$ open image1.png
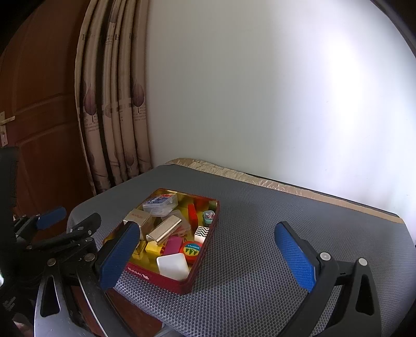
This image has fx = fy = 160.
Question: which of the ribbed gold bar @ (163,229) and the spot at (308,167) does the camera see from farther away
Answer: The spot at (308,167).

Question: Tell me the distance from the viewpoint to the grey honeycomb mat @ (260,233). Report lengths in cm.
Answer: 40.4 cm.

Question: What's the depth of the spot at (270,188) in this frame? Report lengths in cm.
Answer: 60.6 cm.

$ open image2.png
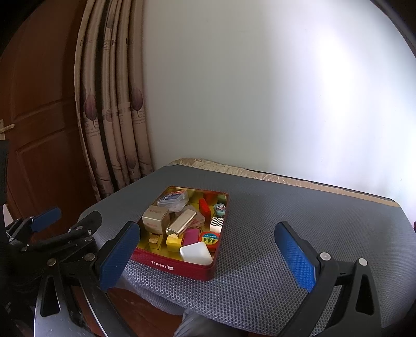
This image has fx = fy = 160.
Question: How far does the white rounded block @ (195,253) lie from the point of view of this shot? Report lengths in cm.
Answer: 25.1 cm.

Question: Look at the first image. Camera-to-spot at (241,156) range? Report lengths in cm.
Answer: 69.0 cm.

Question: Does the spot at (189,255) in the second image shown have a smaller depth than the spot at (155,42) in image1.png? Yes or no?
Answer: Yes.

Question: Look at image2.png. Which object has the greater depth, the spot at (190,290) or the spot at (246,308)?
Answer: The spot at (190,290).

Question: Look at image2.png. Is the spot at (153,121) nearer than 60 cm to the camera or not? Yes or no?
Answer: No.

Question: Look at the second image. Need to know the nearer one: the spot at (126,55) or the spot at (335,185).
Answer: The spot at (335,185).

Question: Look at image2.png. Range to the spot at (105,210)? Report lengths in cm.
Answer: 44.7 cm.

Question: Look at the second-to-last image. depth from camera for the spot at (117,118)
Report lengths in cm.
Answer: 76.9 cm.

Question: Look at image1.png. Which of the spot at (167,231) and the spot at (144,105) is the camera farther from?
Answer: The spot at (144,105).

